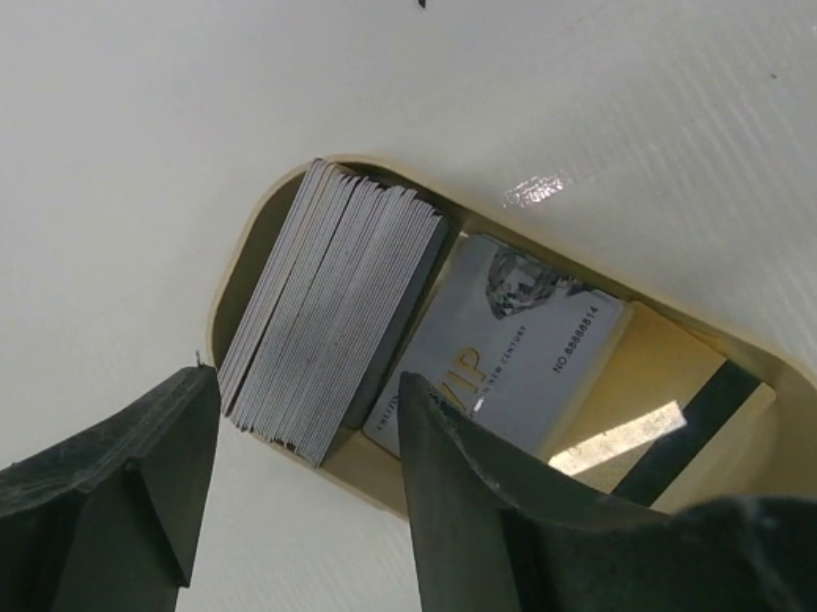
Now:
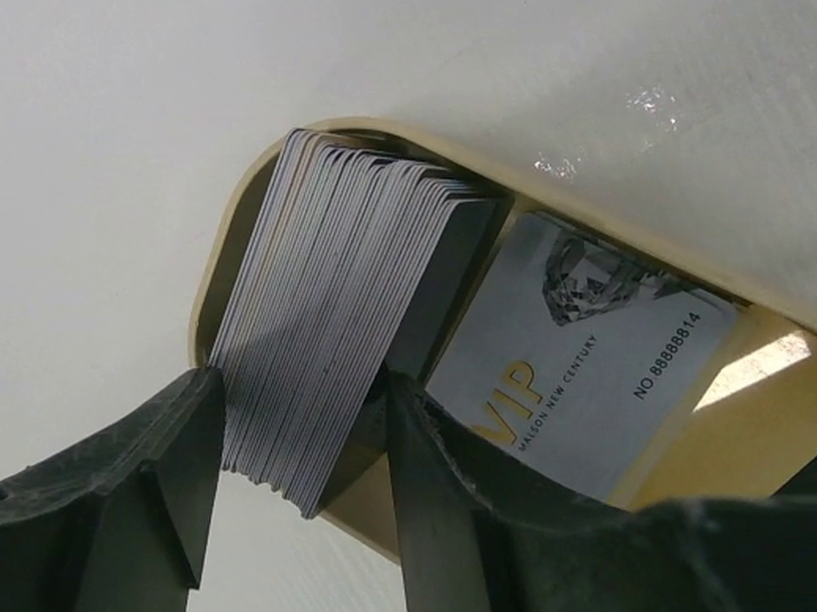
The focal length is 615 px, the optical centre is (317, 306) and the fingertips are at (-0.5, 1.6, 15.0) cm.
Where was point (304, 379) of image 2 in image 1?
[314, 359]
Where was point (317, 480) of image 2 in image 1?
[323, 441]
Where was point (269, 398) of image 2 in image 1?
[284, 375]
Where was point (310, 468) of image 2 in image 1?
[317, 431]
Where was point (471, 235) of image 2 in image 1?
[434, 250]
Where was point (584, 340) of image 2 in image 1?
[517, 330]
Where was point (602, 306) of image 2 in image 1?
[529, 303]
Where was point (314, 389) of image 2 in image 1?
[321, 368]
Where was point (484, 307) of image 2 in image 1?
[442, 304]
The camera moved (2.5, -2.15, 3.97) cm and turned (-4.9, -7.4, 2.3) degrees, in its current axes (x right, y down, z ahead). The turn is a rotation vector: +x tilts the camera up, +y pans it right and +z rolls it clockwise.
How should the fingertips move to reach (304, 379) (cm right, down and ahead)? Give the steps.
Same point in image 1: (314, 359)
Lens distortion: small
With the camera's turn undone = (314, 359) rotated by (4.9, 7.4, -2.3) degrees = (395, 305)
Disparity in x = 395 - 304 = 91 px
Pixels from centre = 395 - 317 = 78 px
Depth = (focal length * move right - pixels from centre * move ahead) / disparity = (615 * 2.5 - 78 * 3.97) / 91 = (1537.5 - 309.66) / 91 = 1227.84 / 91 = 13.5 cm
Right of the camera = (x - centre x) * depth / focal length = (304 - 317) * 13.5 / 615 = -0.3 cm
Down from the camera = (y - centre y) * depth / focal length = (379 - 306) * 13.5 / 615 = 1.6 cm
From the fingertips = (right, down, depth) - fingertips = (-0.3, 1.6, 13.5) - (-0.5, 1.6, 15.0) = (0.2, 0.0, -1.5) cm
Between the fingers? maybe
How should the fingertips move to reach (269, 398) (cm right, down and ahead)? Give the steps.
Same point in image 1: (284, 375)
Lens distortion: small
With the camera's turn undone = (284, 375) rotated by (4.9, 7.4, -2.3) degrees = (365, 322)
Disparity in x = 365 - 269 = 96 px
Pixels from centre = 365 - 317 = 48 px
Depth = (focal length * move right - pixels from centre * move ahead) / disparity = (615 * 2.5 - 48 * 3.97) / 96 = (1537.5 - 190.56) / 96 = 1346.94 / 96 = 14.0 cm
Right of the camera = (x - centre x) * depth / focal length = (269 - 317) * 14.0 / 615 = -1.1 cm
Down from the camera = (y - centre y) * depth / focal length = (398 - 306) * 14.0 / 615 = 2.1 cm
From the fingertips = (right, down, depth) - fingertips = (-1.1, 2.1, 14.0) - (-0.5, 1.6, 15.0) = (-0.6, 0.5, -1.0) cm
Between the fingers? yes
